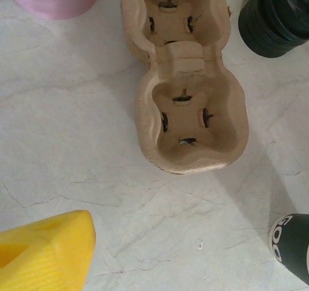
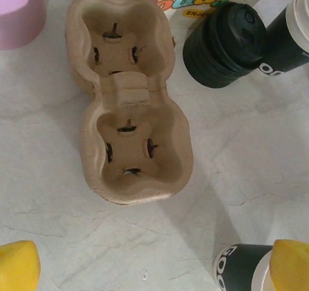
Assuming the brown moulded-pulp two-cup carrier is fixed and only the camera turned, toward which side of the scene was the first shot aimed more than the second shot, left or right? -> Left.
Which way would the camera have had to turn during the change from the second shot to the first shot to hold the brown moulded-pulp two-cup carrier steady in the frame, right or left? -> Right.
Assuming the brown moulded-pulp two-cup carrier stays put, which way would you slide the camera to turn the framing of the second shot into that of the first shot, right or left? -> Left.
